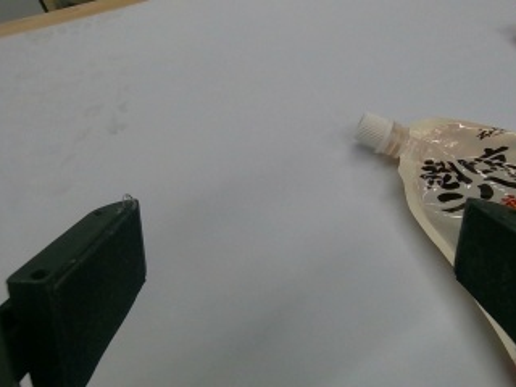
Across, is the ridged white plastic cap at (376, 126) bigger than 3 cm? no
